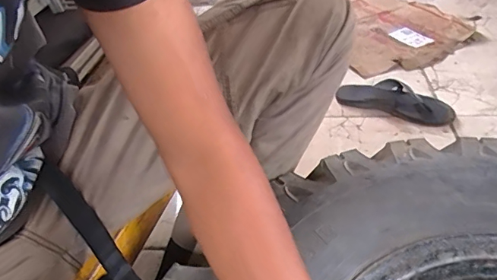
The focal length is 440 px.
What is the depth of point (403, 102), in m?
1.067
